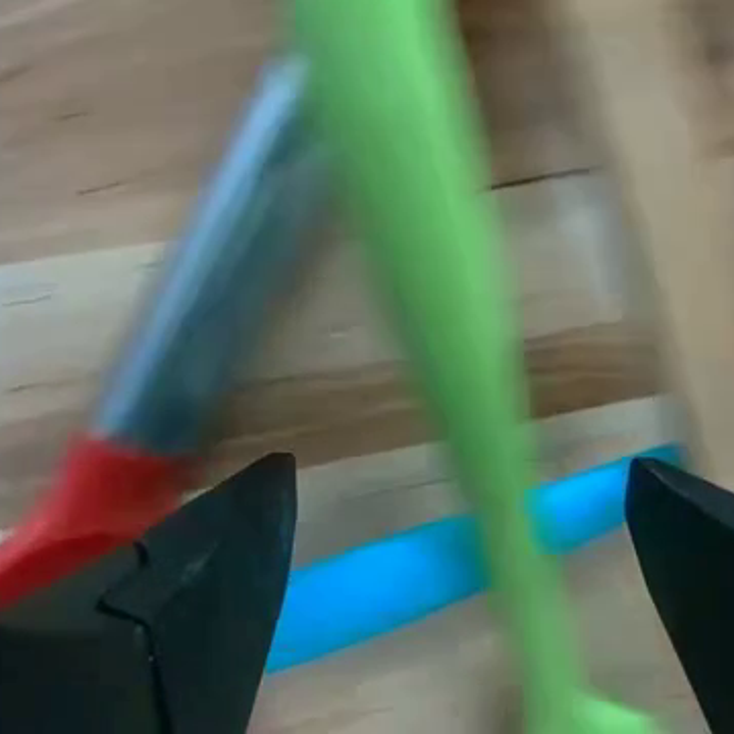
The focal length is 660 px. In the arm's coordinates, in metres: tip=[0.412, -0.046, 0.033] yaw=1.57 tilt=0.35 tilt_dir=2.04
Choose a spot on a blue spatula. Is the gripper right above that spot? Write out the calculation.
Blue spatula: pixel (416, 571)
Spot straight below the gripper: (458, 488)
Gap right in the picture ≈ -0.006 m
Gap up in the picture ≈ -0.016 m
Picture right, in the arm's axes = (cos(yaw), sin(yaw)) = (cos(1.57), sin(1.57)) = (0.001, 1.000)
Picture up, in the arm's axes = (-sin(yaw), cos(yaw)) = (-1.000, 0.001)
Move = gap right × picture right + gap up × picture up = -0.006 × (0.001, 1.000) + (-0.016) × (-1.000, 0.001) = (0.016, -0.006) m
Goal = tip + move = (0.412, -0.046) + (0.016, -0.006) = (0.428, -0.052) m
Distance to move = √(0.016² + (-0.006)²) = 0.017 m
Lined up (within 0.02 m)? 0.017 < 0.02, so yes
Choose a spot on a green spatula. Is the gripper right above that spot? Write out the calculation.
Green spatula: pixel (427, 306)
Spot straight below the gripper: (458, 488)
Gap right in the picture ≈ -0.013 m
Gap up in the picture ≈ 0.033 m
Picture right, in the arm's axes = (cos(yaw), sin(yaw)) = (cos(1.57), sin(1.57)) = (0.001, 1.000)
Picture up, in the arm's axes = (-sin(yaw), cos(yaw)) = (-1.000, 0.001)
Move = gap right × picture right + gap up × picture up = -0.013 × (0.001, 1.000) + 0.033 × (-1.000, 0.001) = (-0.033, -0.013) m
Goal = tip + move = (0.412, -0.046) + (-0.033, -0.013) = (0.379, -0.059) m
Distance to move = √((-0.033)² + (-0.013)²) = 0.035 m
Lined up (within 0.02 m)? 0.035 ≥ 0.02, so no
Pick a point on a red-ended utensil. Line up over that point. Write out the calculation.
Red-ended utensil: pixel (68, 518)
Spot straight below the gripper: (458, 488)
Gap right in the picture ≈ -0.060 m
Gap up in the picture ≈ 0.000 m
Picture right, in the arm's axes = (cos(yaw), sin(yaw)) = (cos(1.57), sin(1.57)) = (0.001, 1.000)
Picture up, in the arm's axes = (-sin(yaw), cos(yaw)) = (-1.000, 0.001)
Move = gap right × picture right + gap up × picture up = -0.060 × (0.001, 1.000) + 0.000 × (-1.000, 0.001) = (0.000, -0.060) m
Goal = tip + move = (0.412, -0.046) + (0.000, -0.060) = (0.412, -0.106) m
Distance to move = √(0.000² + (-0.060)²) = 0.060 m
Lined up to begin with (within 0.02 m)? 0.060 ≥ 0.02, so no
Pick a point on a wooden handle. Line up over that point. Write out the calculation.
Wooden handle: pixel (659, 266)
Spot straight below the gripper: (458, 488)
Gap right in the picture ≈ 0.046 m
Gap up in the picture ≈ 0.036 m
Picture right, in the arm's axes = (cos(yaw), sin(yaw)) = (cos(1.57), sin(1.57)) = (0.001, 1.000)
Picture up, in the arm's axes = (-sin(yaw), cos(yaw)) = (-1.000, 0.001)
Move = gap right × picture right + gap up × picture up = 0.046 × (0.001, 1.000) + 0.036 × (-1.000, 0.001) = (-0.036, 0.046) m
Goal = tip + move = (0.412, -0.046) + (-0.036, 0.046) = (0.376, 0.000) m
Distance to move = √((-0.036)² + 0.046²) = 0.058 m
Lined up to begin with (within 0.02 m)? 0.058 ≥ 0.02, so no
